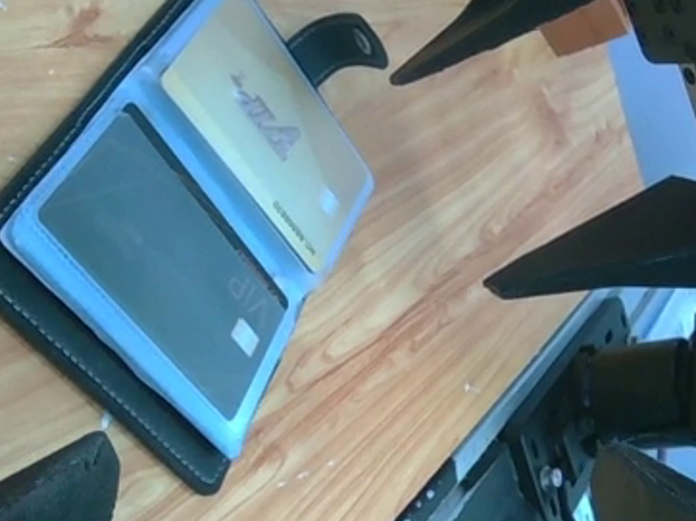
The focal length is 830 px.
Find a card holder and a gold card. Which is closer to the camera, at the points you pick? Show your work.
Card holder: pixel (337, 43), depth ≈ 30.9 cm
Gold card: pixel (247, 97), depth ≈ 27.4 cm
Depths: 27.4 < 30.9
Closer to the camera: gold card
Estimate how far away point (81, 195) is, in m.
0.221
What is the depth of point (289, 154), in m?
0.288
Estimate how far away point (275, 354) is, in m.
0.278
